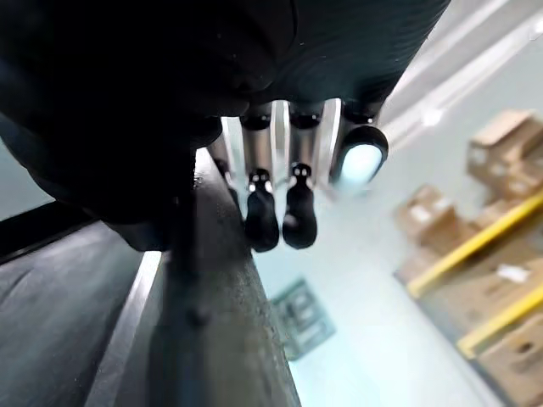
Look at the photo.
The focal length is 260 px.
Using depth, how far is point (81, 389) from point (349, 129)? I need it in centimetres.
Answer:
16.7
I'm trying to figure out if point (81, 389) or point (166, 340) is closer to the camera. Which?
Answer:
point (166, 340)
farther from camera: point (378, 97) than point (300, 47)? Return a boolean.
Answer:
true
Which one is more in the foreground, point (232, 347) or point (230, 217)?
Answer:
point (232, 347)
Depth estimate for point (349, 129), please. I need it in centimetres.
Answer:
10.5
